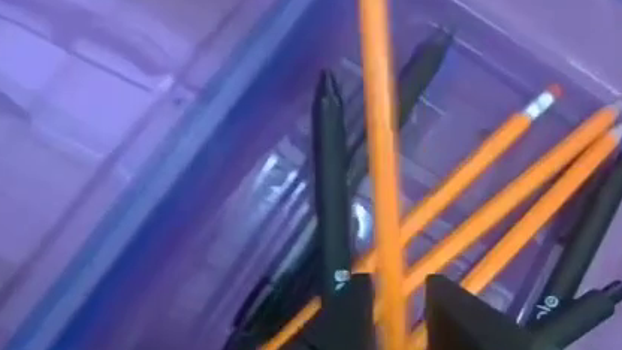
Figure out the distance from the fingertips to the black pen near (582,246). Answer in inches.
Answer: Around 3.6 in to the black pen near (582,246).
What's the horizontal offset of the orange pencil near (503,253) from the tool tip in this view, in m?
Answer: 0.040 m to the right or so.
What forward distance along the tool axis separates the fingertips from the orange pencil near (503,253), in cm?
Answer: That'd be 5.4 cm.
